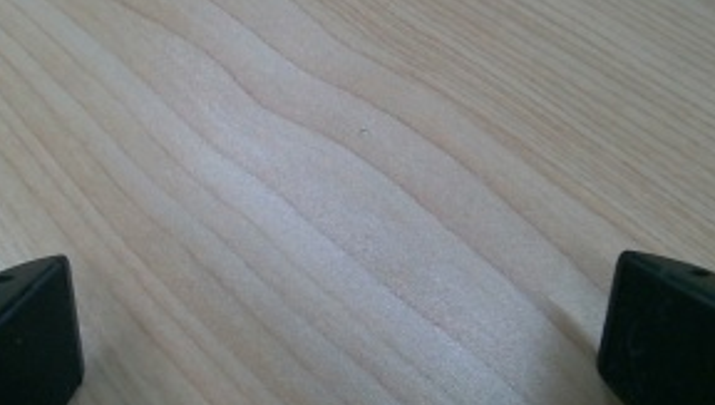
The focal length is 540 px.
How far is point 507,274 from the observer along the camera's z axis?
10.8cm

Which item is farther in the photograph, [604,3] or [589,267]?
[604,3]

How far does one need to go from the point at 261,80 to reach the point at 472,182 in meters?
0.053

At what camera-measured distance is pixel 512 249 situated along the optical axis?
0.111m

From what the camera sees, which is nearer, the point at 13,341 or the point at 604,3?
the point at 13,341

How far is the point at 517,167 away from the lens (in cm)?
12.1

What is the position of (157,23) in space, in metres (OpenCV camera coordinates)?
(-0.050, -0.045, 0.132)

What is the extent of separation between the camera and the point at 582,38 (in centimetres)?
14.4

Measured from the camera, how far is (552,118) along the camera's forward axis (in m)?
0.130

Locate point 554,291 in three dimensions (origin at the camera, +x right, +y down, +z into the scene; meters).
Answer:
(0.037, 0.017, 0.108)

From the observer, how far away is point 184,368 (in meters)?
0.091

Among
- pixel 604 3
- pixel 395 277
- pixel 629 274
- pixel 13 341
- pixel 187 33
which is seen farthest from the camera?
pixel 604 3

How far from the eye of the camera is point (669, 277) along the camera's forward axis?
0.254ft

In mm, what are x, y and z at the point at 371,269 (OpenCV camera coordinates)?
(2, 13, 105)

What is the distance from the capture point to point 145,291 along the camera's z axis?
0.097 metres

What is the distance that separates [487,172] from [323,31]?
0.054 meters

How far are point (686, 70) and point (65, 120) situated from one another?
14.6cm

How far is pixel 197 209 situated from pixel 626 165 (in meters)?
0.093

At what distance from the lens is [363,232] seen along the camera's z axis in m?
0.109

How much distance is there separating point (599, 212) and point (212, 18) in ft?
0.328

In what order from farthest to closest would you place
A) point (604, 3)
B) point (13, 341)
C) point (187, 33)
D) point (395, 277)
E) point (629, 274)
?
point (604, 3) > point (187, 33) > point (395, 277) > point (629, 274) > point (13, 341)

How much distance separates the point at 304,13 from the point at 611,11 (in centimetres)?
7.9

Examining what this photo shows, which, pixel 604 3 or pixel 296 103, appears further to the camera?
pixel 604 3
